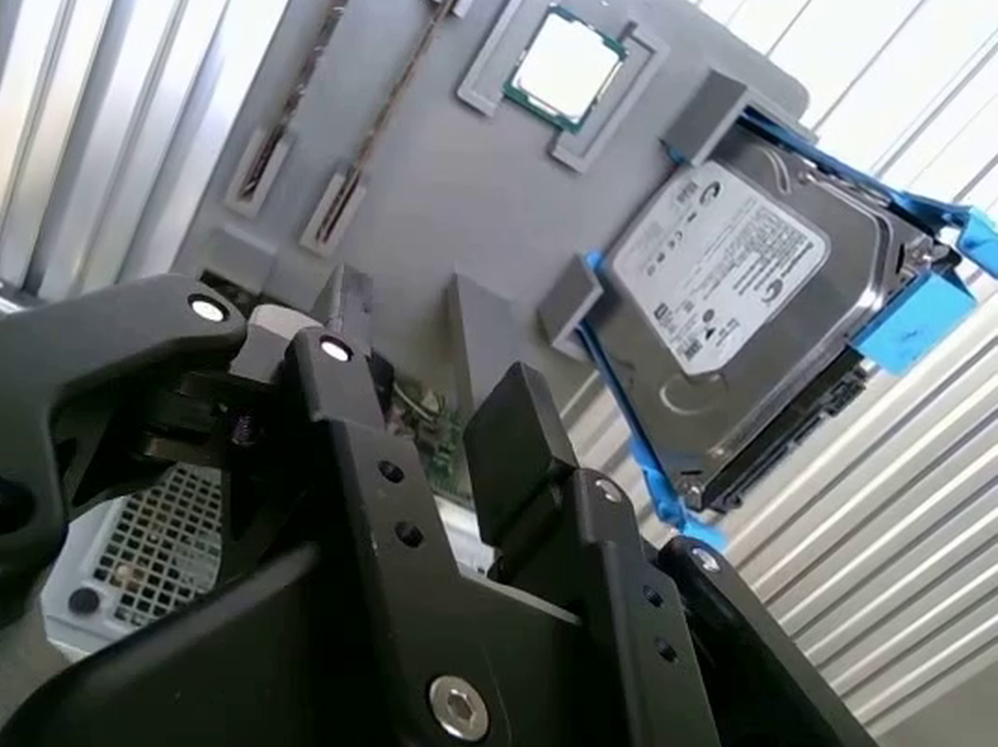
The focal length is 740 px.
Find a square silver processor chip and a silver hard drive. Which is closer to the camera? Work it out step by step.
Square silver processor chip: pixel (565, 67), depth ~ 29.0 cm
Silver hard drive: pixel (738, 287), depth ~ 24.5 cm
Compare the depths: 24.5 < 29.0
Closer: silver hard drive
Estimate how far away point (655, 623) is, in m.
0.090
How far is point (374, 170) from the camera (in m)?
0.322
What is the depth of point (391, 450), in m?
0.093
